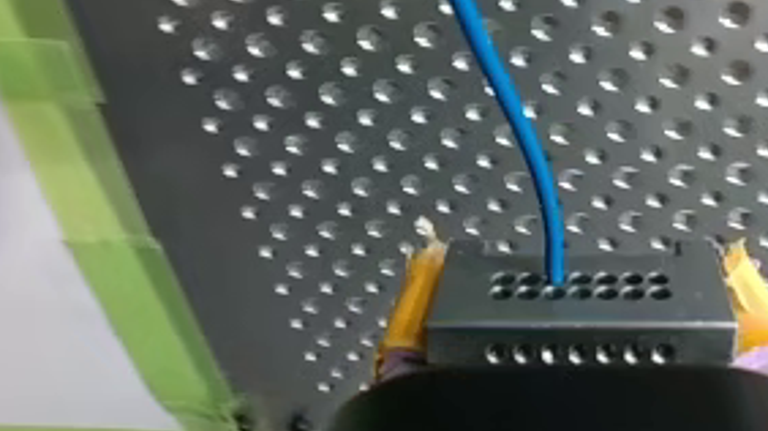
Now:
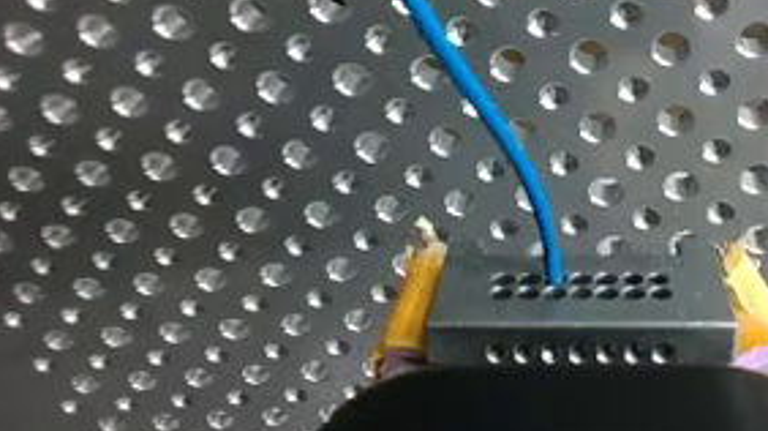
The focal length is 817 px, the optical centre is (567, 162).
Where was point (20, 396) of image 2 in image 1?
[238, 278]
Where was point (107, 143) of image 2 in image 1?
[349, 71]
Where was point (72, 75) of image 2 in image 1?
[332, 16]
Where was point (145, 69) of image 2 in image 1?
[390, 13]
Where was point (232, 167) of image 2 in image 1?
[443, 94]
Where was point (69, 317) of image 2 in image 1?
[292, 212]
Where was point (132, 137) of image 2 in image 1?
[370, 67]
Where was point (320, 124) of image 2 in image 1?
[518, 62]
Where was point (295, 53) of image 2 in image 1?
[508, 5]
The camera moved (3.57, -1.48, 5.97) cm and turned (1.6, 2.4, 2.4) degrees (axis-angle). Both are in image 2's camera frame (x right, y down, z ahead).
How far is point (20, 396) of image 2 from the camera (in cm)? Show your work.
Same point in image 1: (238, 278)
Lens distortion: small
Without the rotation = (238, 278) rotated by (-1.6, -2.4, -2.4) degrees = (202, 318)
Shift in x = 202 - 20 = 182 px
Pixels from centre = 202 - 567 = -365 px
Depth = (focal length × move right - pixels from centre × move ahead) / shift = (817 × 3.57 - (-365) × 5.97) / 182 = (2916.69 - (-2179.05)) / 182 = 5095.74 / 182 = 28.0 cm
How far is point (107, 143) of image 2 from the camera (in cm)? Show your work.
Same point in image 1: (349, 71)
Lens distortion: small
Without the rotation = (349, 71) rotated by (-1.6, -2.4, -2.4) degrees = (309, 103)
Shift in x = 309 - 107 = 202 px
Pixels from centre = 309 - 567 = -258 px
Depth = (focal length × move right - pixels from centre × move ahead) / shift = (817 × 3.57 - (-258) × 5.97) / 202 = (2916.69 - (-1540.26)) / 202 = 4456.95 / 202 = 22.1 cm
